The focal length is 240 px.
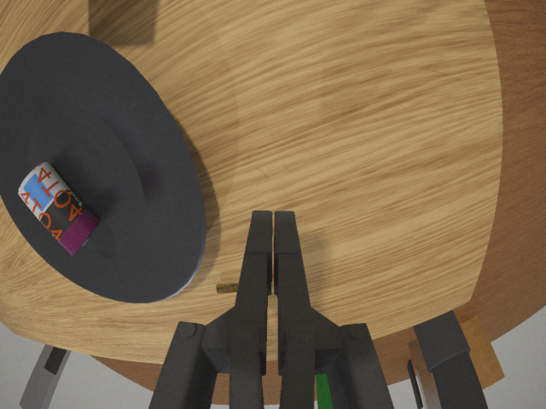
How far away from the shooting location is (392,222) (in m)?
0.148

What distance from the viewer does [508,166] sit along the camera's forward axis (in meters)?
0.942

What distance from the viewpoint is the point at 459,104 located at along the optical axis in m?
0.104

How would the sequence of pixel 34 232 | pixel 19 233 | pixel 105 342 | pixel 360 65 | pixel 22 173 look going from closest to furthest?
pixel 360 65 < pixel 22 173 < pixel 34 232 < pixel 19 233 < pixel 105 342

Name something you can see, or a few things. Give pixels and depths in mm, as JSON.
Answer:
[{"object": "battery", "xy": [57, 207], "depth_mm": 113}, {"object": "plate", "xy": [102, 166], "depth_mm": 126}]

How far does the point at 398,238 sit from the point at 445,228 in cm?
4.2

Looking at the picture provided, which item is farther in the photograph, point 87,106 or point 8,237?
point 8,237

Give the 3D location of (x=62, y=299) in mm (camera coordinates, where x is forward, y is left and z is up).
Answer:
(234, 297, -134)

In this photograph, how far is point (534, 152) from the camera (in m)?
0.871

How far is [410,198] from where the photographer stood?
5.43 inches

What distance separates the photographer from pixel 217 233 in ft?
0.511

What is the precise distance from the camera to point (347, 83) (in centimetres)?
10.5

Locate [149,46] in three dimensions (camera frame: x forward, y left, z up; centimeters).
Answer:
(9.4, 6.2, 8.0)

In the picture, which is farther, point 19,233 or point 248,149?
point 19,233

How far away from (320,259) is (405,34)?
150 millimetres

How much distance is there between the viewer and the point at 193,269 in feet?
0.477

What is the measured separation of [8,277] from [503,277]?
300.9 cm

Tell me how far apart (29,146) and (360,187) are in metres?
0.239
